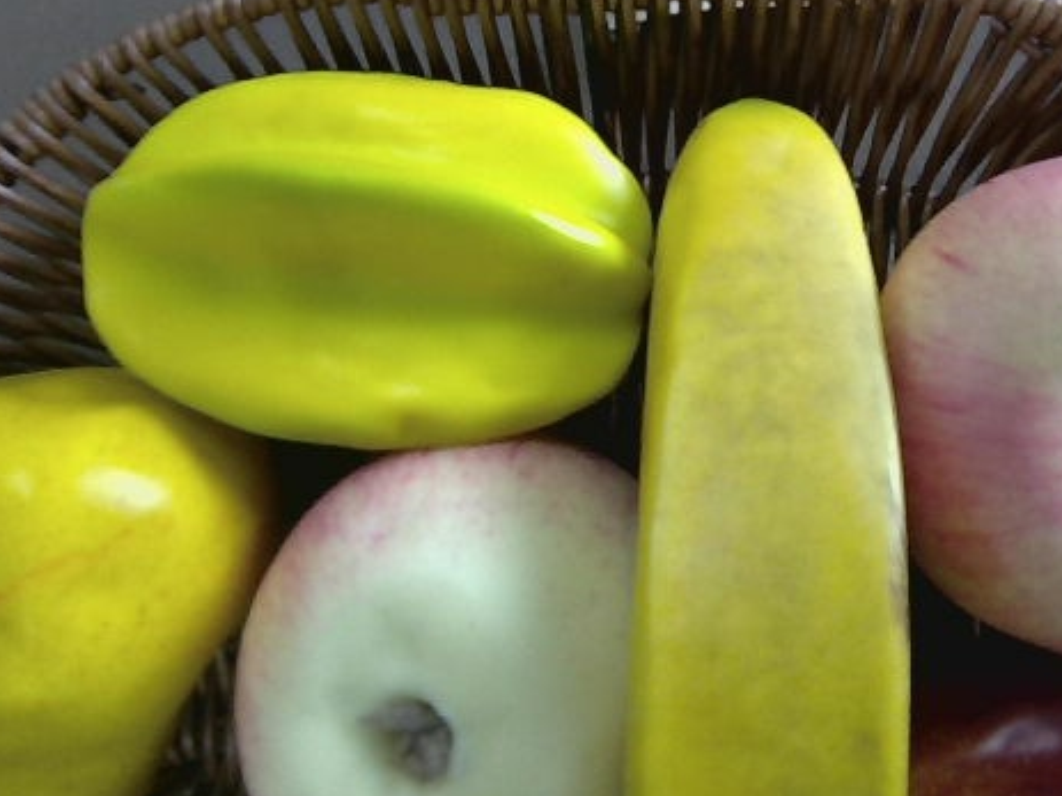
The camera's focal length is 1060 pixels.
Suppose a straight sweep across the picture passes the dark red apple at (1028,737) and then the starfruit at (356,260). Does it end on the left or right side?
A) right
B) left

B

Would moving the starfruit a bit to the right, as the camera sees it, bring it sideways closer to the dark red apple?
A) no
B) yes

B

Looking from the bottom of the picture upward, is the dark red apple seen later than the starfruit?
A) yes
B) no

B

